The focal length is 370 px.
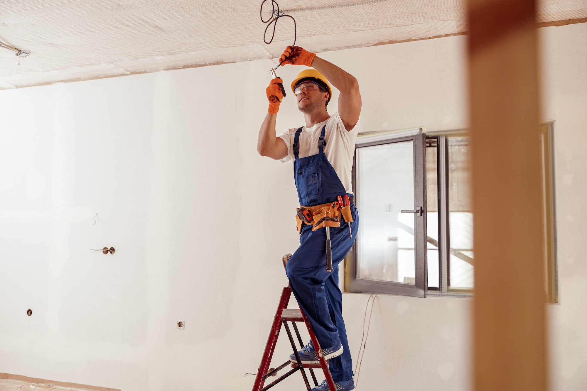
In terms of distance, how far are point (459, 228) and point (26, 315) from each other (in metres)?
3.42

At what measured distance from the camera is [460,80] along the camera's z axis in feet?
7.52

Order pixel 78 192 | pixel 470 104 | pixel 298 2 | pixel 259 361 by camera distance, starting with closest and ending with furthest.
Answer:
pixel 470 104 < pixel 298 2 < pixel 259 361 < pixel 78 192

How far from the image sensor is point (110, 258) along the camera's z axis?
292 centimetres

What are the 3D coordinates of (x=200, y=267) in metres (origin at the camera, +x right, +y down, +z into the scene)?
(-0.67, 0.52, 2.71)

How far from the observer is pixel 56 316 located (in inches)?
118

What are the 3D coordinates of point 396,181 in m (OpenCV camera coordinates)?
(0.67, -0.09, 2.43)

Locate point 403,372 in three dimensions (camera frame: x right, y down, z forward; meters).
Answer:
(0.66, 1.07, 2.26)

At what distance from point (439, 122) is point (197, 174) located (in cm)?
171

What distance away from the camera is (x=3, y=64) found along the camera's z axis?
3.00m

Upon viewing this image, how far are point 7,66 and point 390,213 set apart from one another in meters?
3.23

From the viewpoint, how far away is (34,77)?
10.5ft

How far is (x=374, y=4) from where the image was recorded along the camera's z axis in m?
2.13

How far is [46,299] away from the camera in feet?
10.0

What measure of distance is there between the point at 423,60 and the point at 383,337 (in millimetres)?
1751

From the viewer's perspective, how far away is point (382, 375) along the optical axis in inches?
90.5

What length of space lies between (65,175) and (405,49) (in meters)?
2.81

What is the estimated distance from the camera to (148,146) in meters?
2.91

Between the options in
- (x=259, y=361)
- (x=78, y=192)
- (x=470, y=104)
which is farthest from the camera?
(x=78, y=192)

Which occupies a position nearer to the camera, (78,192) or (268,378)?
(268,378)

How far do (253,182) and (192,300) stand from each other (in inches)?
37.7

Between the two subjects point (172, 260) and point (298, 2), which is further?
point (172, 260)

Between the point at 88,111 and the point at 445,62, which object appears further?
the point at 88,111
